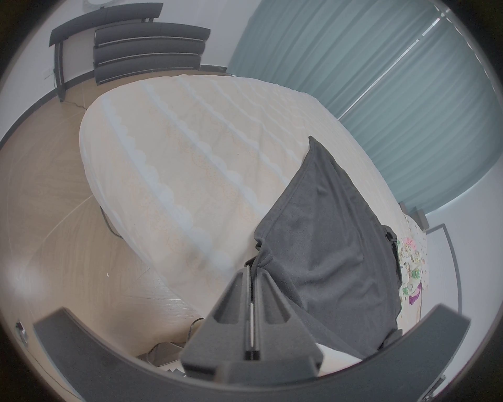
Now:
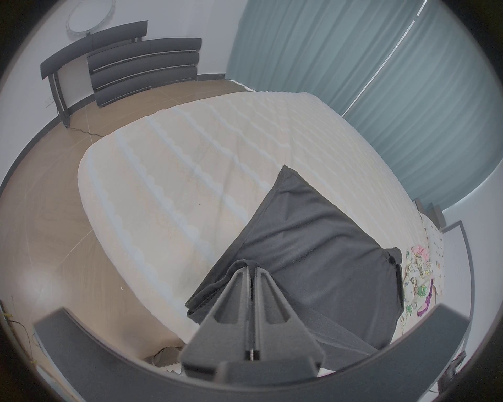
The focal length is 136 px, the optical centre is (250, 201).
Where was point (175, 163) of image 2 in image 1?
[208, 116]
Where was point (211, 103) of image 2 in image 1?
[233, 80]
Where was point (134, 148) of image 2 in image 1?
[161, 96]
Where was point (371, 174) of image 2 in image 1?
[365, 170]
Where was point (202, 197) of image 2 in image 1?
[239, 149]
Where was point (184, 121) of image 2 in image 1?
[212, 87]
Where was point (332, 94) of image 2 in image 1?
[330, 98]
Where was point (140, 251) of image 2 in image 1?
[169, 191]
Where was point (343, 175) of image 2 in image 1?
[345, 163]
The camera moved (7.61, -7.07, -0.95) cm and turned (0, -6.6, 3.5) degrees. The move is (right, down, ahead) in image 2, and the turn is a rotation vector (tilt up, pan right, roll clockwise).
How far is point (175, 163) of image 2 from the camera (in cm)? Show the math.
Match in image 1: (208, 116)
Lens distortion: too large to triangulate
Depth ≈ 21.4 cm
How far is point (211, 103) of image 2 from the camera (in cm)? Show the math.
Match in image 1: (233, 80)
Lens distortion: too large to triangulate
Depth ≈ 32.8 cm
